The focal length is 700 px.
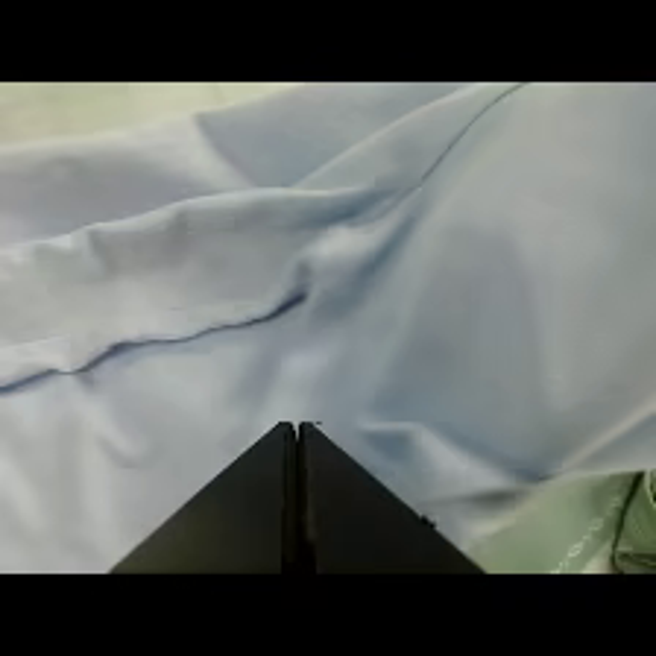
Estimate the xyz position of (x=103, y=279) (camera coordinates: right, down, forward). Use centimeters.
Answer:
(-8.2, -2.4, 28.7)

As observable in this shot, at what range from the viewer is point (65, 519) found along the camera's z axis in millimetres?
268

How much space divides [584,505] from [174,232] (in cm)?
37.8

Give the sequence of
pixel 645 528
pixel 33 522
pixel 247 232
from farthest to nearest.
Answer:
pixel 645 528
pixel 247 232
pixel 33 522

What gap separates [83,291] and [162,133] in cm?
8.2

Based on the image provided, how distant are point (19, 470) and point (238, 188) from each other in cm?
15.9

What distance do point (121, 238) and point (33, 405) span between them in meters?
0.076

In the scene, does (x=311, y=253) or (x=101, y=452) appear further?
(x=311, y=253)

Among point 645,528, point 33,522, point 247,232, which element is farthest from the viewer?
point 645,528

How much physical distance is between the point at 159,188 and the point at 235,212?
0.040m

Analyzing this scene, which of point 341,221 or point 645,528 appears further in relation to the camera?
point 645,528

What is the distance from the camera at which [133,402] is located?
0.291 meters

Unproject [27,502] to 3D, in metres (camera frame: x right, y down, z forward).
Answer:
(-0.103, 0.061, 0.261)

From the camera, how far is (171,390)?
0.303 meters

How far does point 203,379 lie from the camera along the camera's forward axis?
0.315 metres

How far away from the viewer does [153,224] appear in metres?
0.302

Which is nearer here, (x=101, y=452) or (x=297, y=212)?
(x=101, y=452)

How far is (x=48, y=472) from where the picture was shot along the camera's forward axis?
0.266 m

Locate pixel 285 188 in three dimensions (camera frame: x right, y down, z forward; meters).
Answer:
(-0.010, -0.075, 0.351)

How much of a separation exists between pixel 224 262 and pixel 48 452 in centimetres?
11.6

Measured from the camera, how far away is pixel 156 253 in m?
0.303

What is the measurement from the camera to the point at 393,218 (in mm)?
394

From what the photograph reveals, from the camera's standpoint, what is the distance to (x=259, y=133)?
34.6 cm
